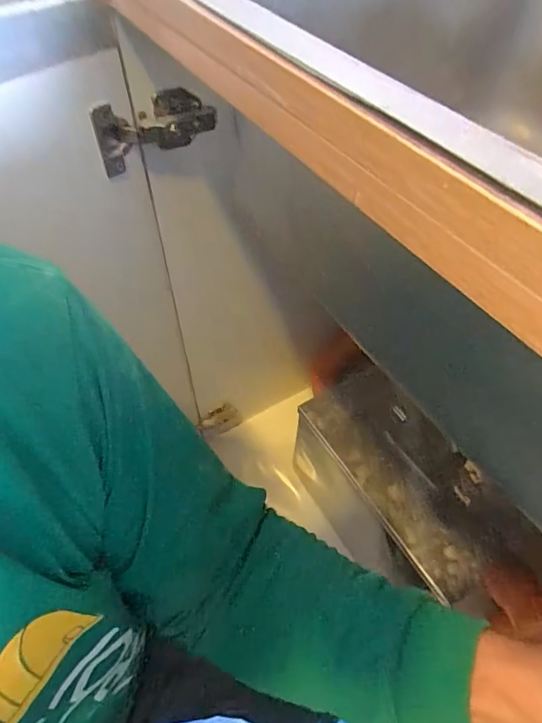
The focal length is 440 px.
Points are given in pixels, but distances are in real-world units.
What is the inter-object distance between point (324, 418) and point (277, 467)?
0.975 ft

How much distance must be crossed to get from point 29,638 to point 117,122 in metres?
0.39

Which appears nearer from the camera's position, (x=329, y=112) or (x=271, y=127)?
(x=329, y=112)

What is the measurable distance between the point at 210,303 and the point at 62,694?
692mm

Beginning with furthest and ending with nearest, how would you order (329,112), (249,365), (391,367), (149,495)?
(249,365)
(391,367)
(149,495)
(329,112)

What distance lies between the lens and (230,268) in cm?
75.5

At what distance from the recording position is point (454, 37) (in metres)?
0.44

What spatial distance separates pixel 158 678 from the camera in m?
0.45

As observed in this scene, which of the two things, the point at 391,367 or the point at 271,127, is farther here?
the point at 391,367

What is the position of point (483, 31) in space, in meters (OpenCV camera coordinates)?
(0.215, -0.333, 0.442)

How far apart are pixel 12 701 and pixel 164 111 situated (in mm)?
437

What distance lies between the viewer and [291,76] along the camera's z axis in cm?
18.3

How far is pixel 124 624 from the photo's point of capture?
0.895 feet

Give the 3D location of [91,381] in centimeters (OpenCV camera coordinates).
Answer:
(-8.6, 0.9, 20.9)

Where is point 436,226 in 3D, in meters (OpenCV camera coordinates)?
(0.057, -0.046, 0.151)

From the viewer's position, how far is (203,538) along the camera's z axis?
0.976ft

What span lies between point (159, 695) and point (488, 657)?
390 mm

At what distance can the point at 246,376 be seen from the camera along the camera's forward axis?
1.01 m

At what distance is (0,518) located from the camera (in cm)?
21.2

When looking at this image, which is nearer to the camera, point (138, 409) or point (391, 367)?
point (138, 409)

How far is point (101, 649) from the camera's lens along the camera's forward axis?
25.8 centimetres

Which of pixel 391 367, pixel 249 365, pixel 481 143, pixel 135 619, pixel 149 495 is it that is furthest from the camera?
pixel 249 365

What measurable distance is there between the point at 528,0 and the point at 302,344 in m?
0.61
